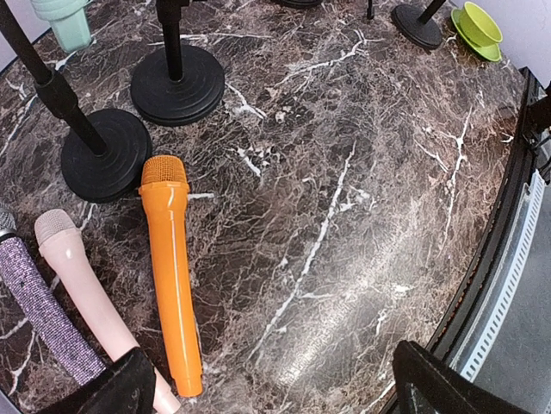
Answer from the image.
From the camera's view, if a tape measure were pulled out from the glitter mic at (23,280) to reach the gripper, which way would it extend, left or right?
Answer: right
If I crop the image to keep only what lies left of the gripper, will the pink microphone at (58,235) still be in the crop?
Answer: yes
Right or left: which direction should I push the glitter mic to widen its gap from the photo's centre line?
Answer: left
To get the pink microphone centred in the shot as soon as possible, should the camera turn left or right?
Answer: left
